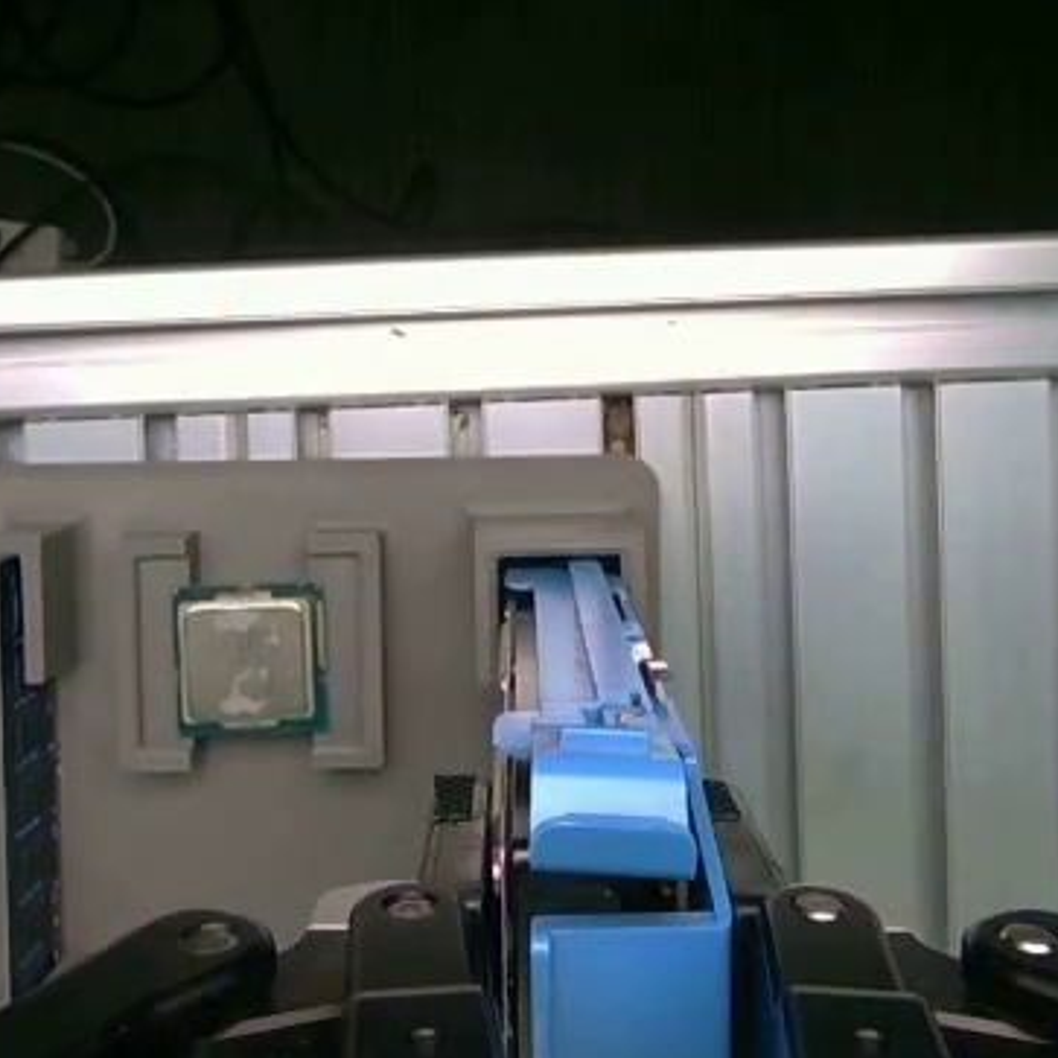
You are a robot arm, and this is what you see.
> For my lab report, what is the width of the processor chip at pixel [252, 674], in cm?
~3.5 cm
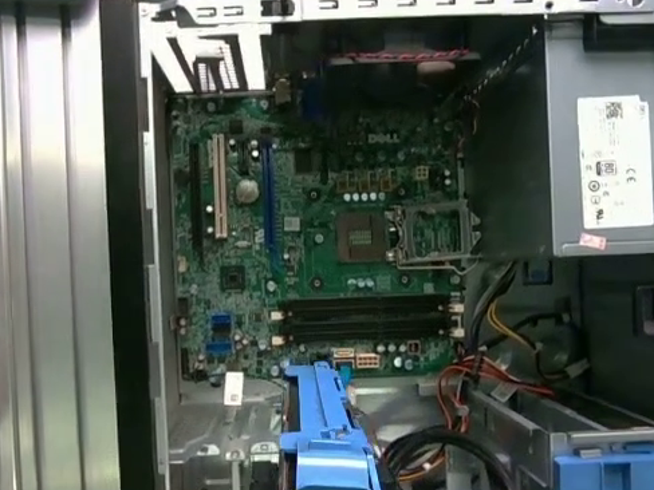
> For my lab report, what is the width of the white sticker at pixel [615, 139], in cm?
~4.2 cm
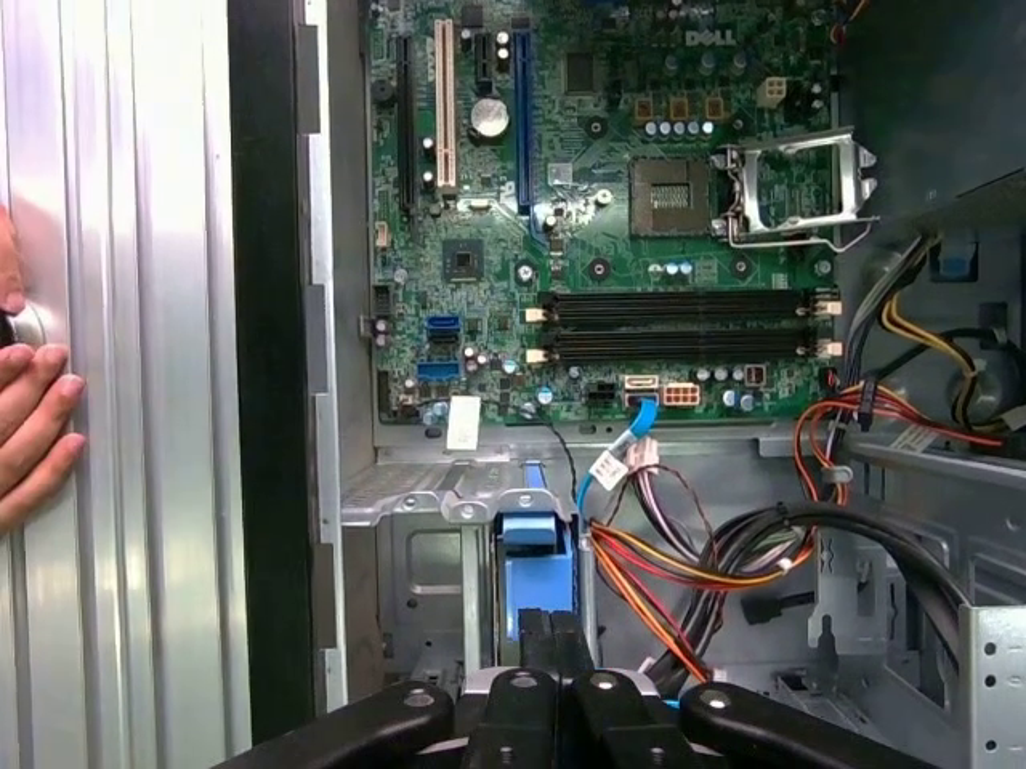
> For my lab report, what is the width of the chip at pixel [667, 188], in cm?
~4.1 cm
